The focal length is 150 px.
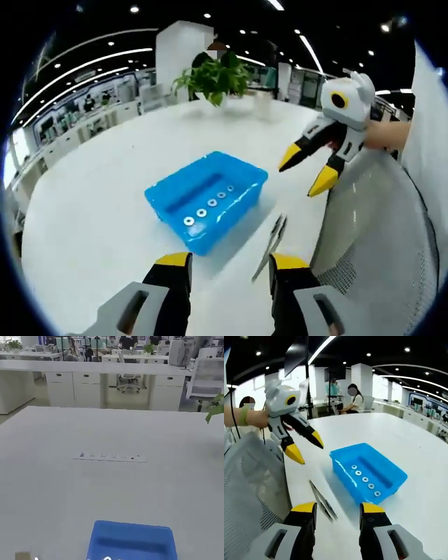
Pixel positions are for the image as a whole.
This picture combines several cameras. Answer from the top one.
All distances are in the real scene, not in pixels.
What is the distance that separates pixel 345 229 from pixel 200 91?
0.741 m

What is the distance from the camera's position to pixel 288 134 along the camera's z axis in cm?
54.9

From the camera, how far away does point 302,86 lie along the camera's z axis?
3982 mm

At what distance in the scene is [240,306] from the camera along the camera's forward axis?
12.9 cm

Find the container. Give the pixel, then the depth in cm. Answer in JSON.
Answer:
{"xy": [209, 234], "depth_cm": 16.8}

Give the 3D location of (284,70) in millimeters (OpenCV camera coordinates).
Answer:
(1844, -3930, 3875)

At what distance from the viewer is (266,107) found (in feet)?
2.088

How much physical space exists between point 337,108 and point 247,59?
492.6cm

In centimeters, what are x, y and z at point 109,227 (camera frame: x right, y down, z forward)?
(-22.4, 8.2, 19.2)

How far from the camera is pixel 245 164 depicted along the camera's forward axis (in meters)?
0.262

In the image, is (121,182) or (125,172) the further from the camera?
(125,172)

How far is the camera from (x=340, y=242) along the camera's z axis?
18.8 cm

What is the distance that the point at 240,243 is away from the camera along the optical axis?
200 mm

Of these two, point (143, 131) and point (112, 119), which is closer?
point (143, 131)

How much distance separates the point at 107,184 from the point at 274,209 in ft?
1.312

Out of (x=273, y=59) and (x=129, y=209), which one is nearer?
(x=129, y=209)

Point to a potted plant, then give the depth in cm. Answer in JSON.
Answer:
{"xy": [213, 76], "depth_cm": 51.4}

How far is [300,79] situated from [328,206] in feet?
18.373

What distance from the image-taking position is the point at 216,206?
9.74 inches
